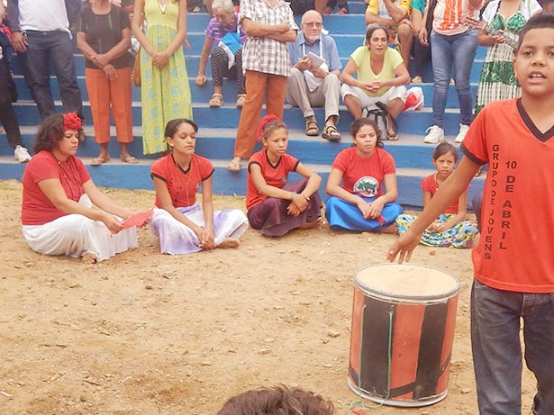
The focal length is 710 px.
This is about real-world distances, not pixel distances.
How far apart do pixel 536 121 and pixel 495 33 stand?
5275mm

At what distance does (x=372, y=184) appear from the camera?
6664mm

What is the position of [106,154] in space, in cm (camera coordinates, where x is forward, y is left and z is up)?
(830, 194, 60)

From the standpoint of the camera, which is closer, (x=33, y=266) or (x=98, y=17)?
(x=33, y=266)

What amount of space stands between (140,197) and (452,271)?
3649 mm

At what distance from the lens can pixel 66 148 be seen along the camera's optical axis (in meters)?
5.81

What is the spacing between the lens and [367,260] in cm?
586

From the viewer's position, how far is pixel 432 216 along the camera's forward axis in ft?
9.01

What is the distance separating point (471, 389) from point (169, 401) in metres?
1.61

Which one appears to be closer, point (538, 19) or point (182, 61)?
point (538, 19)

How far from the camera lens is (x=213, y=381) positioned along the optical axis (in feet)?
12.3

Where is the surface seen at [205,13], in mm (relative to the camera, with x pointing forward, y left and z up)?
(10460, 1010, 2782)

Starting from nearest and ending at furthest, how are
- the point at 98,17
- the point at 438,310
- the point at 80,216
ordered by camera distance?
the point at 438,310
the point at 80,216
the point at 98,17

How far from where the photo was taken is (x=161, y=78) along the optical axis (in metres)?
8.11

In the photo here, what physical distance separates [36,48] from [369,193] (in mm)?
4400

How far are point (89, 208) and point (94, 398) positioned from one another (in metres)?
2.52

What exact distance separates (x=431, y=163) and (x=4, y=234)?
169 inches

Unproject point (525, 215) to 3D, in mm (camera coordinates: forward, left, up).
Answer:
(2517, -905, -30)

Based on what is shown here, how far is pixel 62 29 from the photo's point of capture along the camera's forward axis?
8437mm

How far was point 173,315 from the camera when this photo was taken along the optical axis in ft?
15.3

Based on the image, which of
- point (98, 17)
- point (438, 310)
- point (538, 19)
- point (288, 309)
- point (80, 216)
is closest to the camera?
point (538, 19)

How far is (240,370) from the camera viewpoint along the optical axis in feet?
12.8

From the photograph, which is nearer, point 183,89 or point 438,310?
point 438,310
